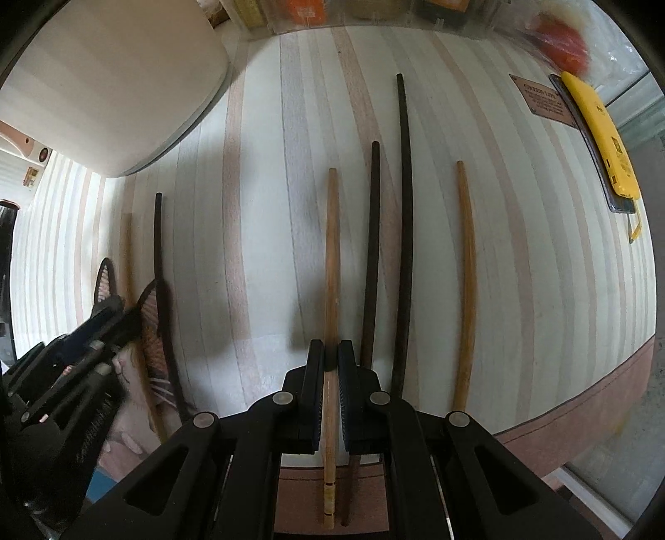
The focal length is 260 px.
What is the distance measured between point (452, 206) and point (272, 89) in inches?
6.08

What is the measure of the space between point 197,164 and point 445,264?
178 millimetres

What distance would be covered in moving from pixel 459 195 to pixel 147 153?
0.23 metres

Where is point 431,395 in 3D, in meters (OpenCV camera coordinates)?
(0.061, 0.069, 0.137)

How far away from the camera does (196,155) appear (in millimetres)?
151

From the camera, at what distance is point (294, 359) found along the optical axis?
0.14 metres

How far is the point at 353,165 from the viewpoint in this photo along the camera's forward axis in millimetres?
144

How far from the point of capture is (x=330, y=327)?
13.6 cm

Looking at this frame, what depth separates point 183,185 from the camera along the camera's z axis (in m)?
0.15

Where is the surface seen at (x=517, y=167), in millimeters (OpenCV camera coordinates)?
(135, -83, 136)

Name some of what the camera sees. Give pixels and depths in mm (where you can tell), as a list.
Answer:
- light wooden chopstick (331,258): 139 mm
- brown card (545,100)

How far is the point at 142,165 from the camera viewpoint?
5.90 inches

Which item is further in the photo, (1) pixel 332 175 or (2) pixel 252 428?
(1) pixel 332 175

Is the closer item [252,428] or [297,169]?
[252,428]

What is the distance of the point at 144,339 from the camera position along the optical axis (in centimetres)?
15.2

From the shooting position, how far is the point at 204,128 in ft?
0.50

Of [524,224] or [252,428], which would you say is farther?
[524,224]

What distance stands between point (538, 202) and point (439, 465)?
17.9cm
